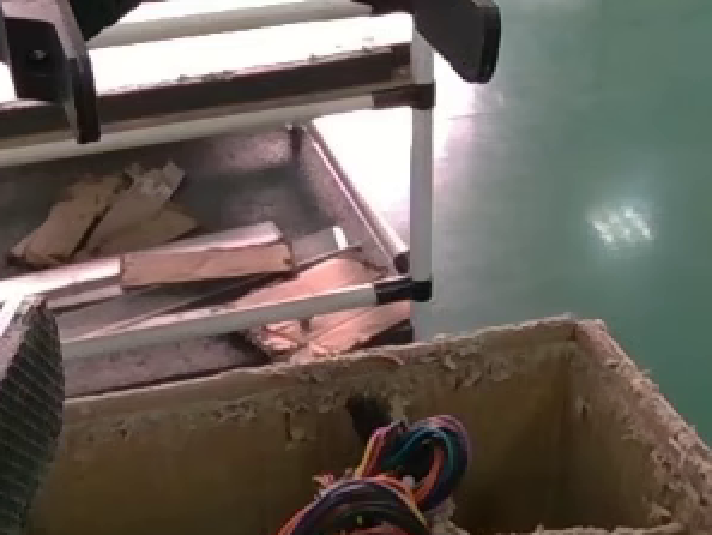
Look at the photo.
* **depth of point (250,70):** 1.1 m
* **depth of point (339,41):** 1.2 m
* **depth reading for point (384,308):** 1.5 m
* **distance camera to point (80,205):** 1.6 m
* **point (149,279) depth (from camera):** 1.5 m
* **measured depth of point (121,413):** 0.5 m
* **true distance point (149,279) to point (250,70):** 0.5 m
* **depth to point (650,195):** 2.6 m
